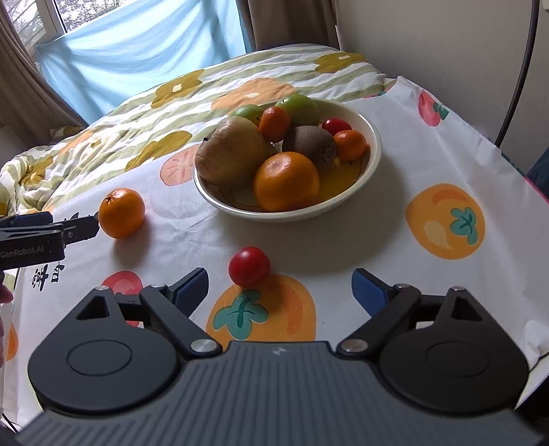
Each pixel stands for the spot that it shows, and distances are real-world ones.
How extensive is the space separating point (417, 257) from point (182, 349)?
0.195m

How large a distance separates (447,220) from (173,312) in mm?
235

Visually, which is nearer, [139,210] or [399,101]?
[139,210]

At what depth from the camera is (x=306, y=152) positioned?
0.235m

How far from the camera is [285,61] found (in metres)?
0.974

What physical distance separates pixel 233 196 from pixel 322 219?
0.089 metres

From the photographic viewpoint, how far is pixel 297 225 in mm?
233

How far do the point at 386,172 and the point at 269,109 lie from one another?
14.1cm

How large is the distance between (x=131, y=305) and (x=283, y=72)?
1.006m

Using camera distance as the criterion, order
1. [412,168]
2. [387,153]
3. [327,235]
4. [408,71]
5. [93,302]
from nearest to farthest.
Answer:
[93,302], [327,235], [412,168], [387,153], [408,71]

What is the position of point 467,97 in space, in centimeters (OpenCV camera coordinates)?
(61.4, -36.4, 59.4)

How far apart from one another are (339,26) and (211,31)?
2.453ft

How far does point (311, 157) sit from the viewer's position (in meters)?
0.233

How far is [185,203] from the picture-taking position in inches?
11.06

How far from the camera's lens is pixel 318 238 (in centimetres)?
22.1

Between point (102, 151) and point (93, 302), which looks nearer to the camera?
point (93, 302)

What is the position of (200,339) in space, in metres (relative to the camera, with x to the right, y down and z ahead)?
(-0.021, 0.034, 0.060)

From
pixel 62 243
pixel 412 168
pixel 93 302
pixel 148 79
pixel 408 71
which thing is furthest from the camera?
pixel 148 79

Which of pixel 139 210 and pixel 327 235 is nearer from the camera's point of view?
pixel 327 235

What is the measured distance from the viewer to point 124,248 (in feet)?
0.844

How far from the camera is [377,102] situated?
1.126 ft

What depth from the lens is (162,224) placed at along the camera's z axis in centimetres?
26.9

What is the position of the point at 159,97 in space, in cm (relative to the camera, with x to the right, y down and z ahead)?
(-55.5, -52.9, 102.5)
